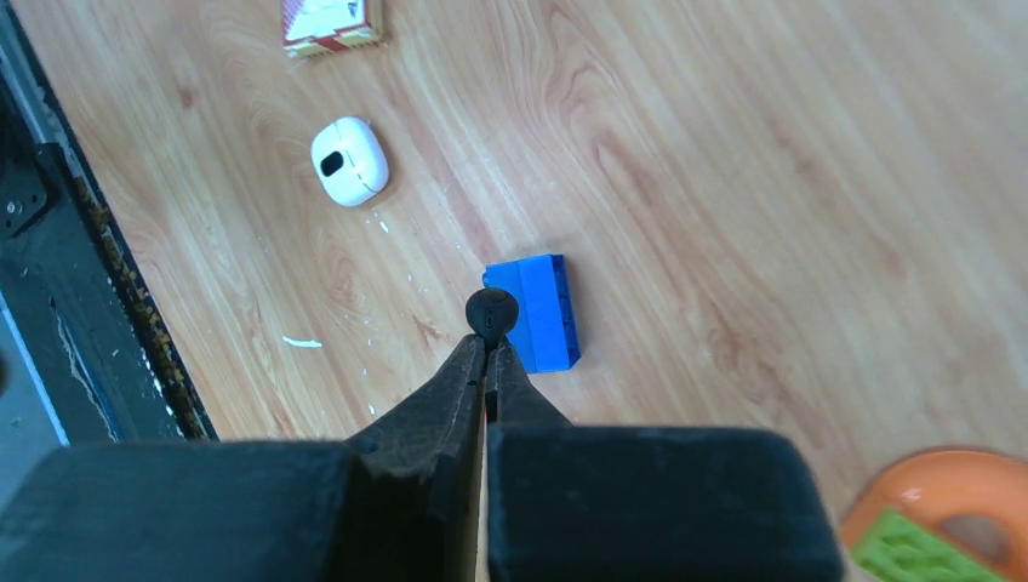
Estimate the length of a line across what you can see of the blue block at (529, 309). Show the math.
True size: about 6.2 cm
Edge pixels: (521, 260), (541, 371)
Apparent size = sqrt((541 - 521)^2 + (371 - 260)^2) = 113 px
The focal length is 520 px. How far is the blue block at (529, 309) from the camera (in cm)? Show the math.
Depth = focal length * true size / apparent size = 520 * 6.2 / 113 = 28.5 cm
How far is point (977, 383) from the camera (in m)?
0.255
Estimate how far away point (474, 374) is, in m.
0.116
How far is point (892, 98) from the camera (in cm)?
25.9
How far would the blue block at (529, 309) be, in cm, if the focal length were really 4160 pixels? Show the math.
Depth = focal length * true size / apparent size = 4160 * 6.2 / 113 = 228.2 cm
